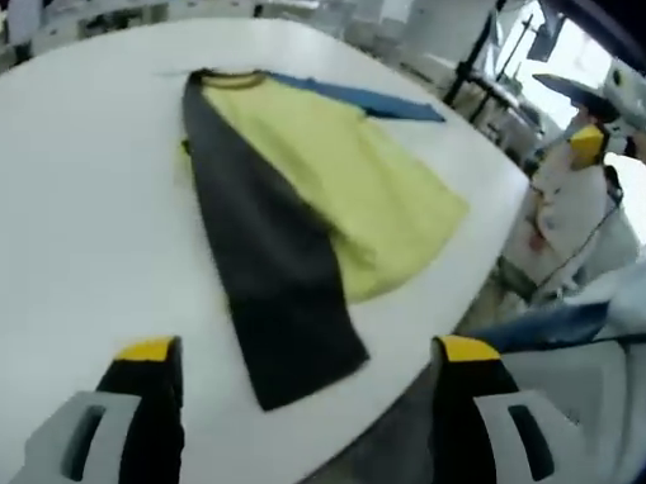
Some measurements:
Query: what is distance of the point at (303, 98) to the camera
(in cm) Leave out the unit.
Result: 40.8
Query: what is distance of the point at (430, 337) to the camera
(in cm) Leave out the unit.
Result: 21.9
Query: what is distance of the point at (189, 69) to the camera
(in cm) Leave out the unit.
Result: 39.0
Query: what is distance of the point at (501, 213) to the camera
(in cm) Leave out the unit.
Result: 40.0
Query: what is distance of the point at (439, 195) to the camera
(in cm) Leave out the unit.
Result: 35.6
Query: what is distance of the point at (409, 185) to the camera
(in cm) Leave out the unit.
Result: 34.3
Query: Distance, the point at (430, 337) to the point at (501, 213)? (in cm) Leave out the unit.
Result: 31.4
